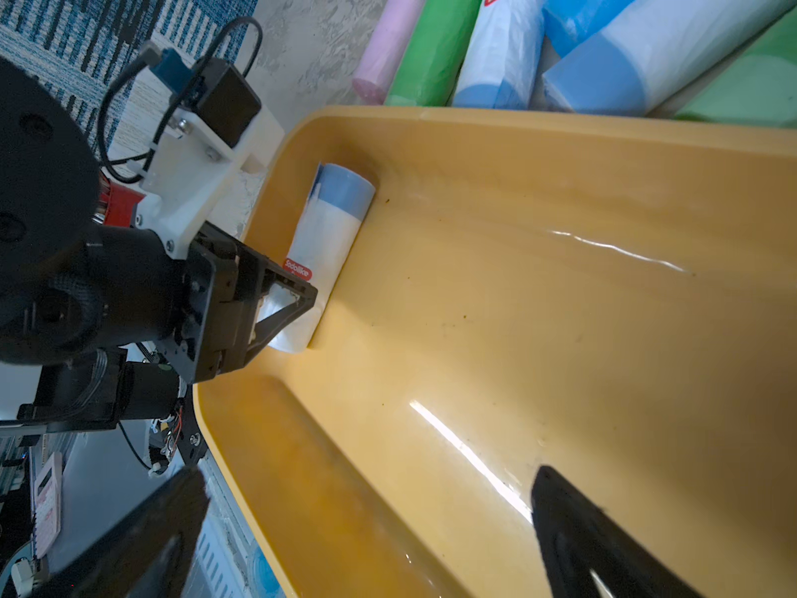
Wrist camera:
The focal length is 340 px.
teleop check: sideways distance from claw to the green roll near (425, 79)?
Around 1.6 in right.
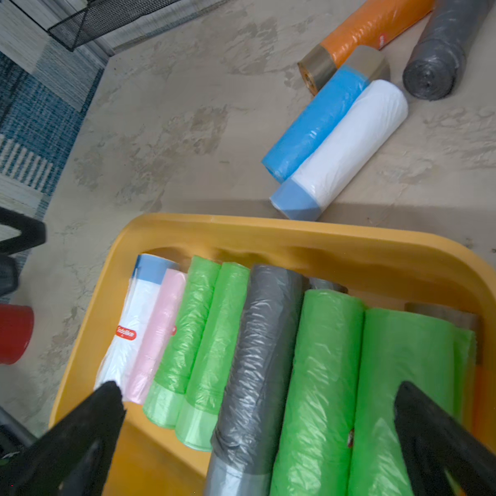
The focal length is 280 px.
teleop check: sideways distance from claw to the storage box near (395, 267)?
Around 4.2 in right.
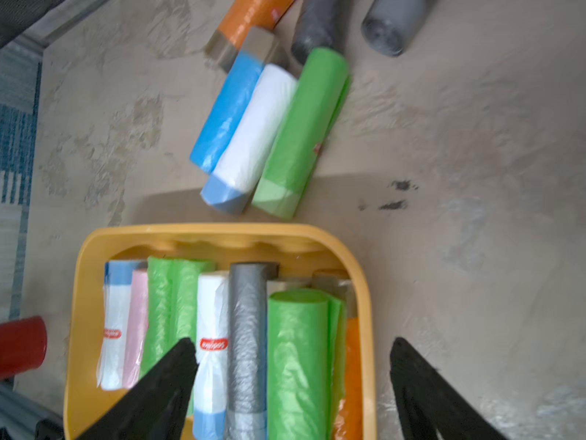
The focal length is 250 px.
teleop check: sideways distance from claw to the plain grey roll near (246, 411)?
Around 1.6 in left.
